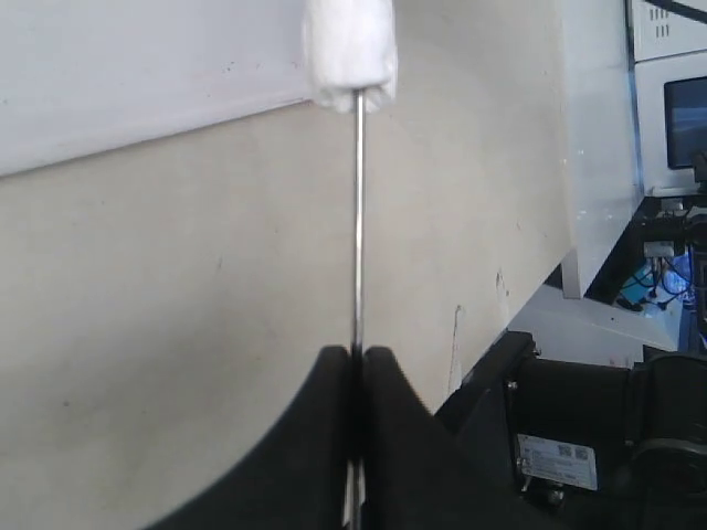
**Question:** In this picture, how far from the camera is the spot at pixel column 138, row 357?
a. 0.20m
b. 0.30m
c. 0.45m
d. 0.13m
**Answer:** a. 0.20m

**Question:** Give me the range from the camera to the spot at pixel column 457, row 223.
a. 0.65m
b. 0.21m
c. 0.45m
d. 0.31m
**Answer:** c. 0.45m

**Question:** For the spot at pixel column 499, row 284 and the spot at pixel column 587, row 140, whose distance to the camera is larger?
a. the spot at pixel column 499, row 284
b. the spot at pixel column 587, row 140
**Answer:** b. the spot at pixel column 587, row 140

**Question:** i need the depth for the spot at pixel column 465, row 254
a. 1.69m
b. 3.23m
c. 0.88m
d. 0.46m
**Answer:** d. 0.46m

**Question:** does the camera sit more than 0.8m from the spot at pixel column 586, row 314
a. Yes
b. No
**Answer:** a. Yes

